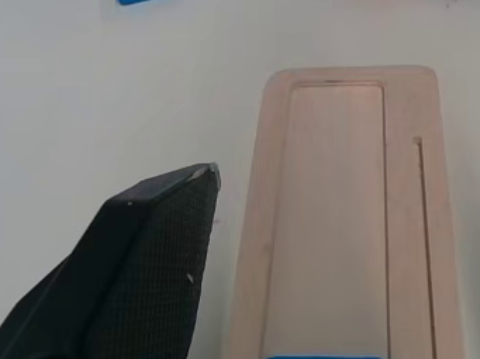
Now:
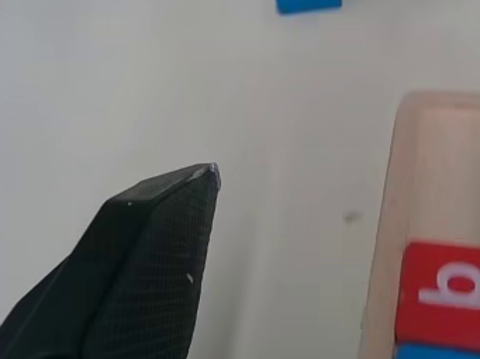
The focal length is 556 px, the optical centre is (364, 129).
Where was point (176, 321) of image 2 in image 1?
on the gripper
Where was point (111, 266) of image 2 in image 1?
on the gripper
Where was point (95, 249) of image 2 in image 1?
on the gripper
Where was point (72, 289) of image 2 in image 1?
on the gripper
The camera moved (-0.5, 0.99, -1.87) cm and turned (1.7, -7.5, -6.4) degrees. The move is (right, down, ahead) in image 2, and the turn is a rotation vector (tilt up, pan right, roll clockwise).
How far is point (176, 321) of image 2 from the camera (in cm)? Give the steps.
Same point in image 1: it moves with the camera, so can't triangulate
Depth ≈ 7.9 cm
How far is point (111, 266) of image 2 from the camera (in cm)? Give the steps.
Same point in image 1: it moves with the camera, so can't triangulate
Depth ≈ 6.5 cm
